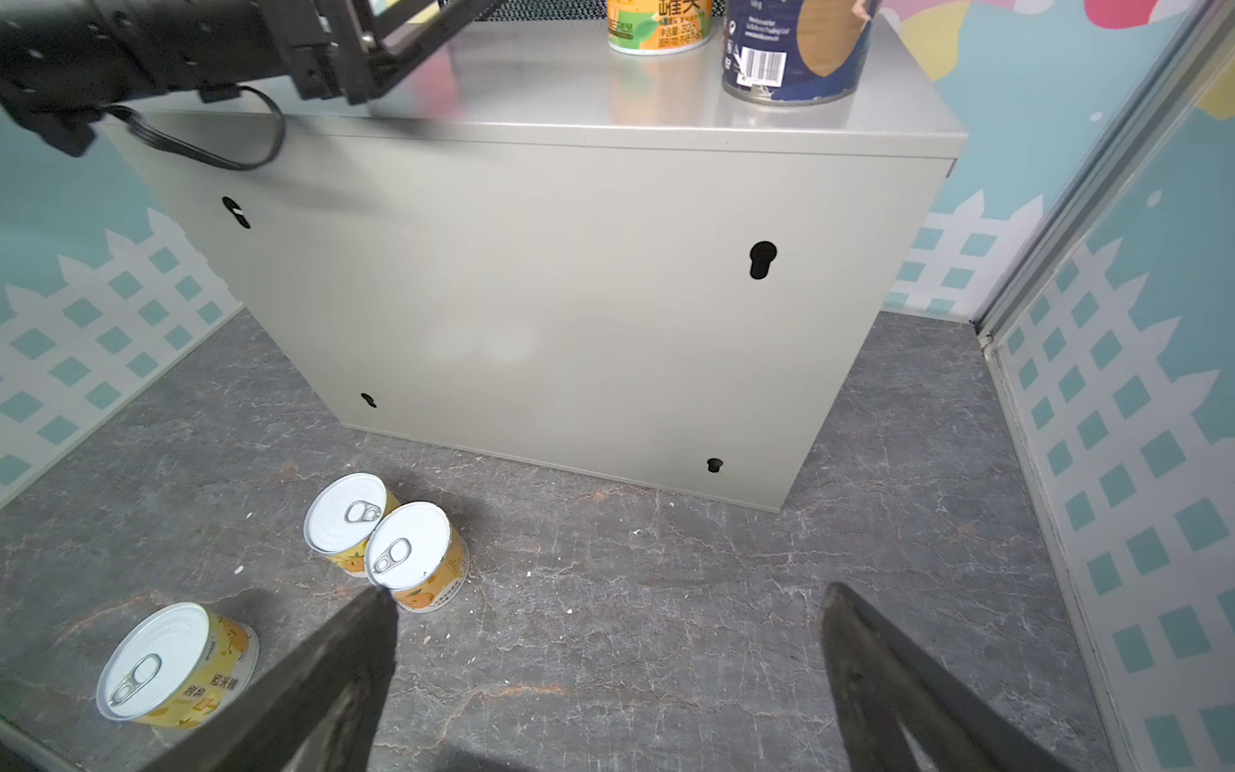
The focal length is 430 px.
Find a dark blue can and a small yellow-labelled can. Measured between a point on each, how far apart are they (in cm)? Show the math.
Dark blue can: pixel (795, 44), depth ≈ 20.0 cm
Small yellow-labelled can: pixel (354, 502), depth ≈ 41.7 cm
Difference across the image ≈ 42.2 cm
Depth difference = 41.7 - 20.0 = 21.7 cm
Straight-line distance = √(difference across the image² + depth difference²) = √(42.2² + 21.7²) = 47.5 cm
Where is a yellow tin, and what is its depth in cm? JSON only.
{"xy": [182, 666], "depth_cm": 33.6}
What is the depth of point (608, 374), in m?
0.355
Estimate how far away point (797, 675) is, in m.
0.358
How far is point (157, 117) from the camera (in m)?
0.283
